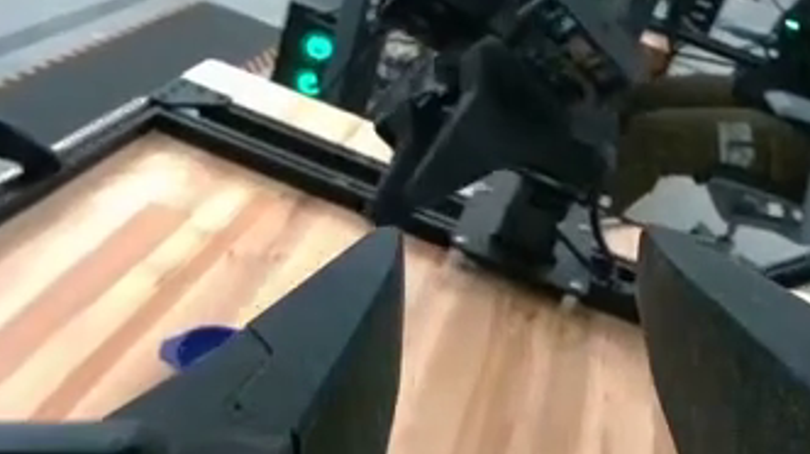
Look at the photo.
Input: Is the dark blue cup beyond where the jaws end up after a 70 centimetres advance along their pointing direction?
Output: no
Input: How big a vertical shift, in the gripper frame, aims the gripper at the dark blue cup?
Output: 24 centimetres down
